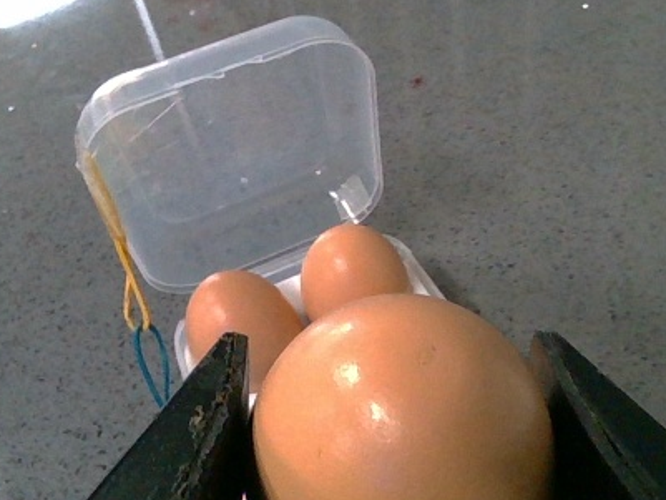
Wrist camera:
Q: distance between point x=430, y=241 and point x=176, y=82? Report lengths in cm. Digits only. 16.4
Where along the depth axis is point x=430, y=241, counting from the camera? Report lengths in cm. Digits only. 32.0
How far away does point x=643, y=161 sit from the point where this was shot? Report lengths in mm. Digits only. 335
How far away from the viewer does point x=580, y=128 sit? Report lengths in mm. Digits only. 363
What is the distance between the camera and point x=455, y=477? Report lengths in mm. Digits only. 76
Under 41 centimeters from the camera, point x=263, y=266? Yes.
